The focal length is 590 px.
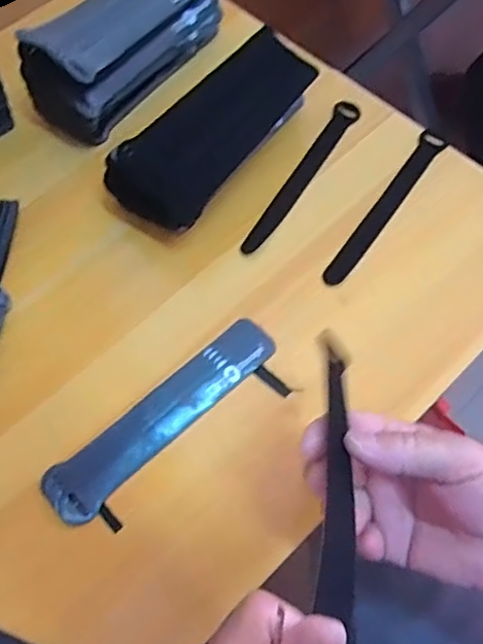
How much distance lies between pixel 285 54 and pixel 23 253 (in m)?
0.29

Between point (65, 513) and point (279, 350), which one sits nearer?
point (65, 513)

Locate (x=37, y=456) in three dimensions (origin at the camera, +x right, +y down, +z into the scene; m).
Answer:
(-0.151, 0.100, 0.434)

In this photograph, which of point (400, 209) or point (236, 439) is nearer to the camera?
point (236, 439)

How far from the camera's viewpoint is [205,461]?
1.398 feet

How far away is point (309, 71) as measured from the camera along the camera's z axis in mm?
549

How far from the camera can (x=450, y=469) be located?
28.1 cm

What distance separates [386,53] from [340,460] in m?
0.75

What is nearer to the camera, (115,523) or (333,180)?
(115,523)

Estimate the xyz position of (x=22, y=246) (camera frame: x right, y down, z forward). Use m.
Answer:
(-0.194, -0.066, 0.536)

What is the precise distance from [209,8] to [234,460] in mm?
446

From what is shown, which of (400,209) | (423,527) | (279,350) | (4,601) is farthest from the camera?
(400,209)

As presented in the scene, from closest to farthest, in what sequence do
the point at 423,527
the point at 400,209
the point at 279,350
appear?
the point at 423,527
the point at 279,350
the point at 400,209

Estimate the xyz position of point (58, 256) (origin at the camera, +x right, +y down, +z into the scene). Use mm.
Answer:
(-162, -57, 531)

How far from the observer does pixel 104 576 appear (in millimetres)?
397

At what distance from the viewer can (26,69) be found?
538 millimetres

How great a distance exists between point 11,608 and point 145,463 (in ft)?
0.42

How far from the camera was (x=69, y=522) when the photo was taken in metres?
0.41

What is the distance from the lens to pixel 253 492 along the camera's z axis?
1.370ft

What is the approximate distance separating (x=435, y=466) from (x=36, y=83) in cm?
47.9

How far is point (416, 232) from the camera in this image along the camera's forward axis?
53.1cm

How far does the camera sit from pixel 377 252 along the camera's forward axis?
20.88 inches

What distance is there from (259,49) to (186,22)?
10.1 cm
